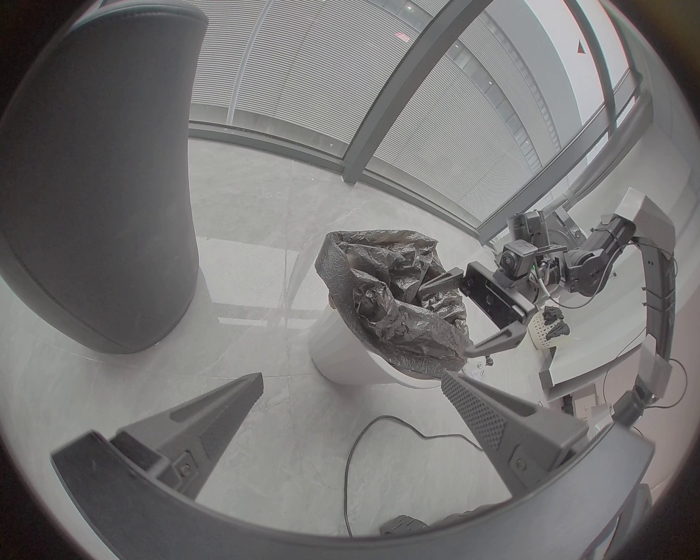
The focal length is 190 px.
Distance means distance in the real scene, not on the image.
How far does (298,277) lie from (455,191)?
1.34 m

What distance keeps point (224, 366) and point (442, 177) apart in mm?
1457

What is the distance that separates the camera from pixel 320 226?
2.047ft

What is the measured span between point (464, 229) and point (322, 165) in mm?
1311

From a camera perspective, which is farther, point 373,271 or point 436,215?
point 436,215

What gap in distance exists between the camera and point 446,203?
4.309 ft

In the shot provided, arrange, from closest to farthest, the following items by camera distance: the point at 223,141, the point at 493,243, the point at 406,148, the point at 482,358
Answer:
the point at 482,358, the point at 223,141, the point at 406,148, the point at 493,243

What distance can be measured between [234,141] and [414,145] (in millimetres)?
924

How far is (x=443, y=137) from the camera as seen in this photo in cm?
83.8

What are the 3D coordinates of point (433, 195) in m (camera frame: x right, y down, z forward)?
(0.607, -0.626, 1.235)

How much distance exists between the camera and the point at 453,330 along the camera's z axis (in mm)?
209

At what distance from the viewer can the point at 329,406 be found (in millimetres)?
350

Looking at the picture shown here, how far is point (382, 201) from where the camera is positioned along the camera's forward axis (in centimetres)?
97.4

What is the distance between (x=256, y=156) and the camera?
2.223 ft

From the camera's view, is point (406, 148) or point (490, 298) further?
point (406, 148)

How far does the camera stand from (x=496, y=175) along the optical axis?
1.08 metres

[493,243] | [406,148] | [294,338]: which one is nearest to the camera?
[294,338]

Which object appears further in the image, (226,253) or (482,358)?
(482,358)

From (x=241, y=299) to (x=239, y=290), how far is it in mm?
24

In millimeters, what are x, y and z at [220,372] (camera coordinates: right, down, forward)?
(-241, 168, 289)

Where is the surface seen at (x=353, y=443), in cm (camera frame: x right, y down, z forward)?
(0.8, 34.1, 32.5)

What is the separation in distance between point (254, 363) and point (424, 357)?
1.018ft

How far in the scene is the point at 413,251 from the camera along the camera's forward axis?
0.835 ft
